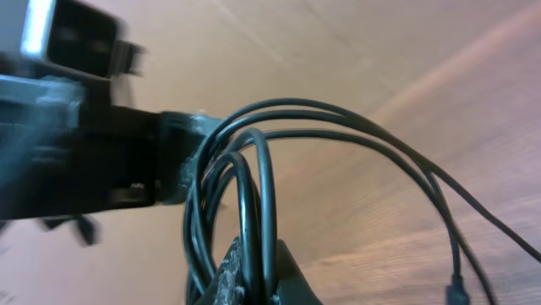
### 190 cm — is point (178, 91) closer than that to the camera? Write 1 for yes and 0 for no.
1

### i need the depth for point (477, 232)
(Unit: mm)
322 mm

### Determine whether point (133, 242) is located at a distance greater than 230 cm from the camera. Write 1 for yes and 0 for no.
0

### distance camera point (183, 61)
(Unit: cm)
75.3 cm

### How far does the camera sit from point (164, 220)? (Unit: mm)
1044 mm

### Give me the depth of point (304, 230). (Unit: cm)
60.7 cm

